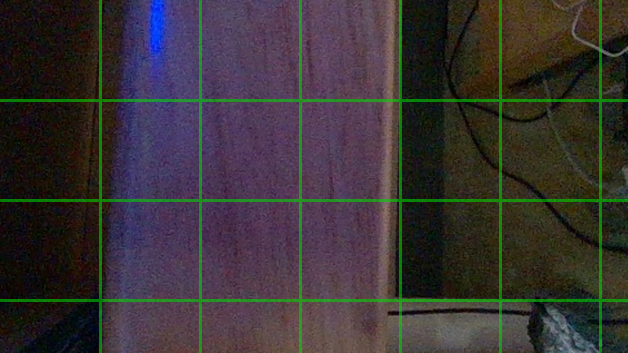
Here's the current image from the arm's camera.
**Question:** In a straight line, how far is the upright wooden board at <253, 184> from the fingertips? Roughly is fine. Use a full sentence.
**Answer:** From the end effector fingertips to the upright wooden board at <253, 184> it is 4 centimeters.

